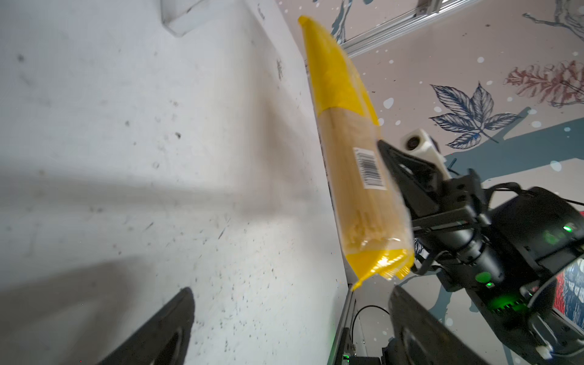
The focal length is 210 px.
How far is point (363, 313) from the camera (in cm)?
63.2
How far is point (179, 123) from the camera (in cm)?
14.3
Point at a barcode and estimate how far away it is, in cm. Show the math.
Pixel: (366, 157)
Edge pixels: (362, 148), (375, 188)
Span in pixels = √((375 − 362)² + (188 − 148)²) = 42 px
Actual span ≈ 3.6 cm
Distance from the camera = focal length × actual span / span in pixels = 210 × 3.6 / 42 = 18.0 cm
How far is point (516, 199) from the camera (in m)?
0.229
